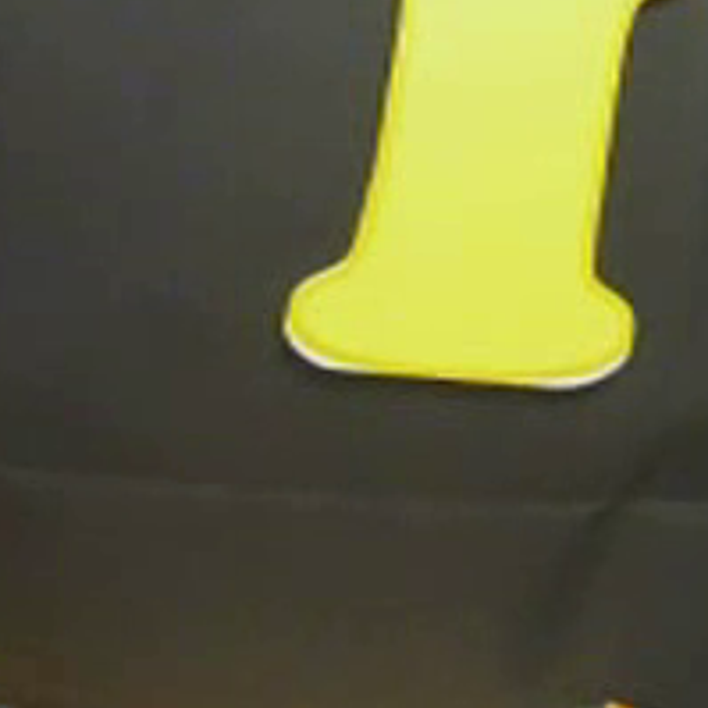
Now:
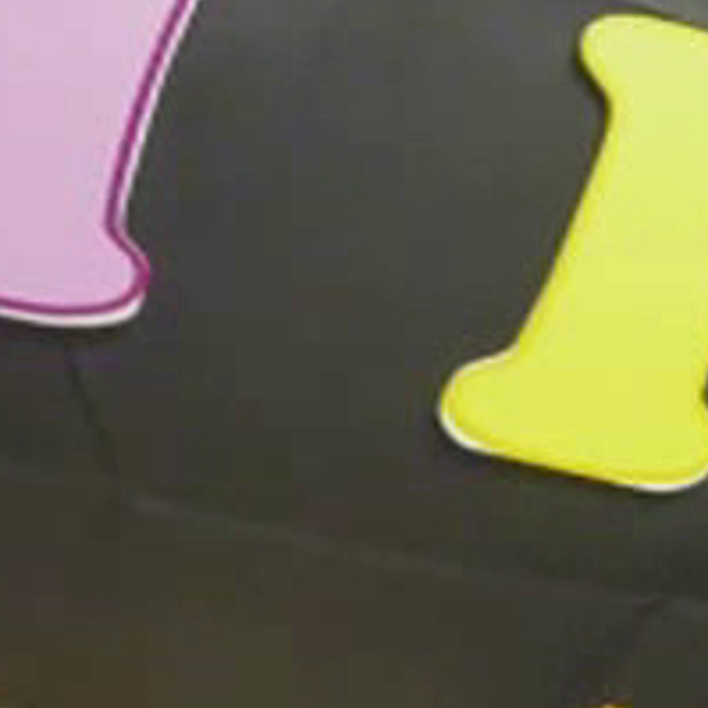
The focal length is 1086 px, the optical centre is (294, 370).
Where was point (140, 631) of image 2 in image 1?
[40, 612]
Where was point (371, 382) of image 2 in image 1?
[211, 313]
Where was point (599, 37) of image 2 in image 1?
out of view
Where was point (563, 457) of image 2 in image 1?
[447, 364]
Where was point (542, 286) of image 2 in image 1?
[371, 180]
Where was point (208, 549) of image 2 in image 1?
[81, 519]
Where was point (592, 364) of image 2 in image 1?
[451, 257]
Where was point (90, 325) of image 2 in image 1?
out of view
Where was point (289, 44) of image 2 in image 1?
out of view
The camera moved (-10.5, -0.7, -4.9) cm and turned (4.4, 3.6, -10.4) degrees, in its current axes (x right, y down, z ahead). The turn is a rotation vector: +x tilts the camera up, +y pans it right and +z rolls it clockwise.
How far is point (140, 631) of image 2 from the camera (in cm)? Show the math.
Match in image 1: (40, 612)
Lens distortion: too large to triangulate
Estimated depth ≈ 54.3 cm
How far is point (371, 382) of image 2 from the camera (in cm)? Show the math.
Match in image 1: (211, 313)
Lens distortion: too large to triangulate
Estimated depth ≈ 52.1 cm
